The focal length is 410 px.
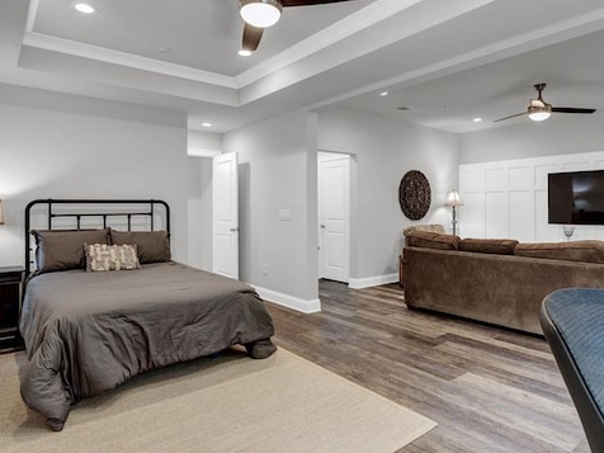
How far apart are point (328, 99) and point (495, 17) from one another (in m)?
2.29

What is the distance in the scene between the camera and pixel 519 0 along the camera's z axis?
245cm

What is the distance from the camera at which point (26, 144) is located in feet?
14.7

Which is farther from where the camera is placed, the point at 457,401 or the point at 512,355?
the point at 512,355

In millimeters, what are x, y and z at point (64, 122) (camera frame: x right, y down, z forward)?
(-2581, -1136, 4701)

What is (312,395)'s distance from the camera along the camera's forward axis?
9.23 feet

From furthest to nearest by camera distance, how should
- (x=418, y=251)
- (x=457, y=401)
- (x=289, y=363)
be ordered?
1. (x=418, y=251)
2. (x=289, y=363)
3. (x=457, y=401)

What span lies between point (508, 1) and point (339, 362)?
286 cm

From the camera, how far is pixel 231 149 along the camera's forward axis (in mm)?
6780

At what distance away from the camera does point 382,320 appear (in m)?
4.64

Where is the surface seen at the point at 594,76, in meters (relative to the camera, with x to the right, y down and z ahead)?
(3.56, -1.82, 4.79)

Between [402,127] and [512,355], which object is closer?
[512,355]

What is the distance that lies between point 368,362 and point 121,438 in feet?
6.11

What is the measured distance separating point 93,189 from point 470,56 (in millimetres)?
4173

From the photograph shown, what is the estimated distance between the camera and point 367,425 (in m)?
2.40

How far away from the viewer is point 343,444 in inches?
87.7

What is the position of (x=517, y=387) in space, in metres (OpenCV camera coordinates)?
(1.53, 1.14, 2.82)

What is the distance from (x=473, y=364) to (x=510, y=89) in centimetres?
389

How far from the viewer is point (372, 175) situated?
22.1ft

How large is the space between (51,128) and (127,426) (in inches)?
138

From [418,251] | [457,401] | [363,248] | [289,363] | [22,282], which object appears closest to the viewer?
[457,401]

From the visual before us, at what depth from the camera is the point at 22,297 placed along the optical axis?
4.18m

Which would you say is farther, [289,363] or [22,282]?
[22,282]
